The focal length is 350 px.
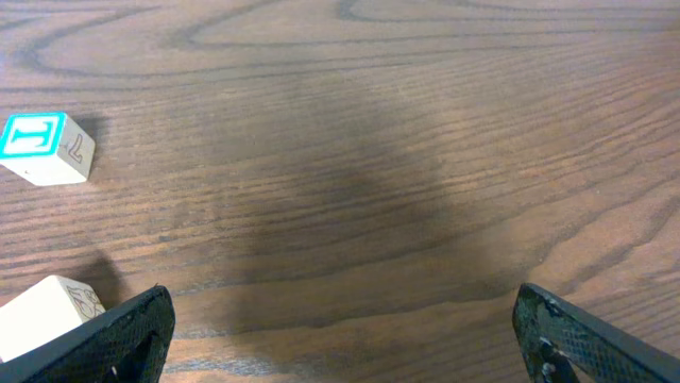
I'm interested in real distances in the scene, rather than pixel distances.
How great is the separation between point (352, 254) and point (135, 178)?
14.1cm

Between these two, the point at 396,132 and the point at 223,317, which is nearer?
the point at 223,317

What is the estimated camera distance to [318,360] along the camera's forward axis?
17.4 centimetres

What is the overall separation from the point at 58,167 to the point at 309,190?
0.141m

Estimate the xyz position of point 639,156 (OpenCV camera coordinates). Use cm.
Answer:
(21.7, -2.4, 24.5)

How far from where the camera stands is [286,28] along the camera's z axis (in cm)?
27.9

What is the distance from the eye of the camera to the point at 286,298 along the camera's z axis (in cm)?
18.7

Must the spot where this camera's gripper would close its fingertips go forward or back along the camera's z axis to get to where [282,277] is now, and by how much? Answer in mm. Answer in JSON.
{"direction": "forward", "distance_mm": 97}

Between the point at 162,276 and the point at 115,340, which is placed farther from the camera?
the point at 162,276

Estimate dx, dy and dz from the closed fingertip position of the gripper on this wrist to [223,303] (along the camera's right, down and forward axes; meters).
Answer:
(-0.060, 0.026, 0.088)

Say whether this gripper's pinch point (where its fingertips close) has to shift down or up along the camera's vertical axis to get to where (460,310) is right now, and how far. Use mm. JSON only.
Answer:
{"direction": "down", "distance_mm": 31}

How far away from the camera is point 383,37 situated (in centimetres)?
28.1

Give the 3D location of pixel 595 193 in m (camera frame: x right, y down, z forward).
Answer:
(0.173, 0.002, 0.229)

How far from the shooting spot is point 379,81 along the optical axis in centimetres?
26.0

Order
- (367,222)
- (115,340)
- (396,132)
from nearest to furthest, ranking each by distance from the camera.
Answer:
1. (115,340)
2. (367,222)
3. (396,132)

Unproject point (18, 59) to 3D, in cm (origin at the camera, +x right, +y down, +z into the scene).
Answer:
(-22.9, -9.4, 24.6)

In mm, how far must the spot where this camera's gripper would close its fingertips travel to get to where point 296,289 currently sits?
99

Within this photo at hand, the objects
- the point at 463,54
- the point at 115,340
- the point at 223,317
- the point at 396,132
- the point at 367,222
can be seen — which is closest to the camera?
the point at 115,340

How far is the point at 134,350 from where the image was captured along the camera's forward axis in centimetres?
8.1

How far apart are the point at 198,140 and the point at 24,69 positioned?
142 mm

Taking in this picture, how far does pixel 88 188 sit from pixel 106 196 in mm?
13

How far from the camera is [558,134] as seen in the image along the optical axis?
249 mm

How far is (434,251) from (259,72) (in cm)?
17.7

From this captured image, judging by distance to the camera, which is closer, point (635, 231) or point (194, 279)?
point (194, 279)

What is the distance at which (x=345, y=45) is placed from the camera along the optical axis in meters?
0.274

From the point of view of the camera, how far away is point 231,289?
186 millimetres

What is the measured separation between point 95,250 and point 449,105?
247 millimetres
